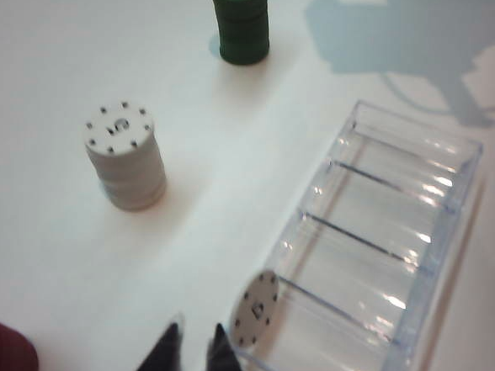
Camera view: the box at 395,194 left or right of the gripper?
right
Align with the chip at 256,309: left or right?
right
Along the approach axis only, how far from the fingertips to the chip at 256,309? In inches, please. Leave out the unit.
2.6
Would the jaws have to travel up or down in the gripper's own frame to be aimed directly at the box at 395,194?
down
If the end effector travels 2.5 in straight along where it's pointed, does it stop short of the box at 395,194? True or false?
true
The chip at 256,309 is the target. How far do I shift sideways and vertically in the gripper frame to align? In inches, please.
right 0.8; down 2.4
